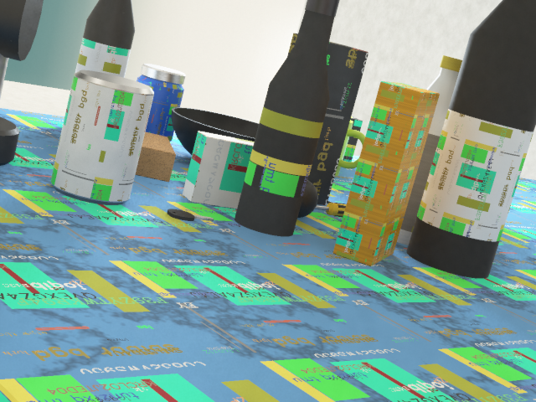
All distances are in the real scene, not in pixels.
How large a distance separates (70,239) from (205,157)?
263 millimetres

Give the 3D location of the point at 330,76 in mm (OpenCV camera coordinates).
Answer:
(71, -141, 1123)

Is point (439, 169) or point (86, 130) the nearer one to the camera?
point (86, 130)

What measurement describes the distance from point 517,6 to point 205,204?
365mm

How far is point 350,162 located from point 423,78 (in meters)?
3.79

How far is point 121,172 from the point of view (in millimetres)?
896

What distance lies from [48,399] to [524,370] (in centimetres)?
38.9

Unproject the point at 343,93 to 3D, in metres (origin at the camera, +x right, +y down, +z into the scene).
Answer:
(0.087, -0.124, 1.144)

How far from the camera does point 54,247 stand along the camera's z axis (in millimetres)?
731

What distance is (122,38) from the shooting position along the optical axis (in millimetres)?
1203

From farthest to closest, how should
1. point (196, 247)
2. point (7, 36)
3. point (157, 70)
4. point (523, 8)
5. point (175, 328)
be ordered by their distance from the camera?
point (157, 70) > point (523, 8) > point (7, 36) > point (196, 247) > point (175, 328)

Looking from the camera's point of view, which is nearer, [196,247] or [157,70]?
[196,247]

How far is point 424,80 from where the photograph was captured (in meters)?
5.09

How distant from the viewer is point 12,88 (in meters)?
5.72

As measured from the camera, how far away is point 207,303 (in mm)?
694

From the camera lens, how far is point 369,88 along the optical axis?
551.6cm

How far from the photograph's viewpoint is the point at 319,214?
1.11m
